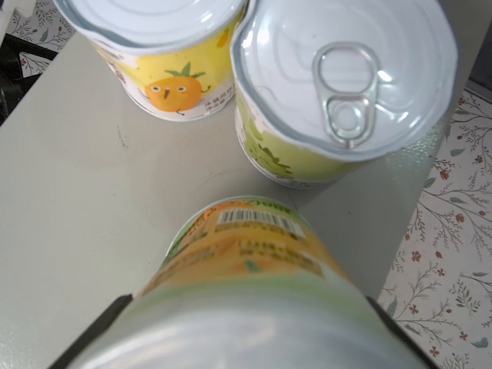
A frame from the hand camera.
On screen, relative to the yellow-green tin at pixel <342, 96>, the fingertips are lower.
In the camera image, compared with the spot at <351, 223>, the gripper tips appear lower.
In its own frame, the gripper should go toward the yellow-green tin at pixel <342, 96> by 3.3 centimeters right and 6.4 centimeters up.
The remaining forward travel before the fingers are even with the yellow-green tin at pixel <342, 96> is 2.6 centimeters.
